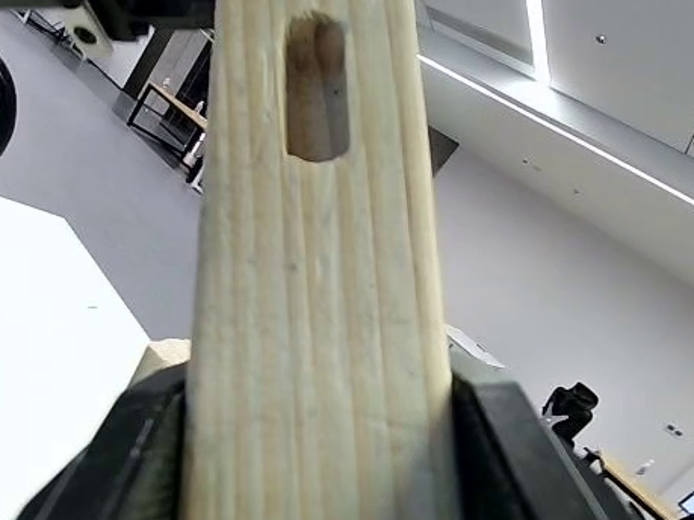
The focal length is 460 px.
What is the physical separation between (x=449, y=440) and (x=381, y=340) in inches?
0.73

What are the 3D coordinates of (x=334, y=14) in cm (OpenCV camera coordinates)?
(-0.3, -4.9, 9.9)

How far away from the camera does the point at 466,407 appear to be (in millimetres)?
68

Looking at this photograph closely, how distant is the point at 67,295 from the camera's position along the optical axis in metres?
0.603

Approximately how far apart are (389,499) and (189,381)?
36 millimetres

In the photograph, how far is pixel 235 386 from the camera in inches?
2.82

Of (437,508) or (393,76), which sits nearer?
(437,508)

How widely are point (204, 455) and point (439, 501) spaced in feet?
0.118

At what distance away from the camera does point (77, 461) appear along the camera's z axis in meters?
0.057

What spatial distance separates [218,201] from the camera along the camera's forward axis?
3.27 inches

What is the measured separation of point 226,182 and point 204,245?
0.012m

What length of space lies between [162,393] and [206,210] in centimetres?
3.3

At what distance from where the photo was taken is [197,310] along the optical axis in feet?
0.252

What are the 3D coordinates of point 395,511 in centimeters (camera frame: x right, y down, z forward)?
(0.7, 3.7, 6.4)

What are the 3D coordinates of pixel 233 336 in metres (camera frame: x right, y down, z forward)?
(-0.019, 0.013, 0.075)

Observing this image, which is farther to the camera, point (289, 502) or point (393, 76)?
point (393, 76)

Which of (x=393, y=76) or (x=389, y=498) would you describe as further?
(x=393, y=76)

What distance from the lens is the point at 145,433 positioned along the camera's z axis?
62mm

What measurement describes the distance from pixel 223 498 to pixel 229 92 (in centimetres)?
7.2

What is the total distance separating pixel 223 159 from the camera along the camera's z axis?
0.086m

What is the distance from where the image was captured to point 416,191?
0.280 feet
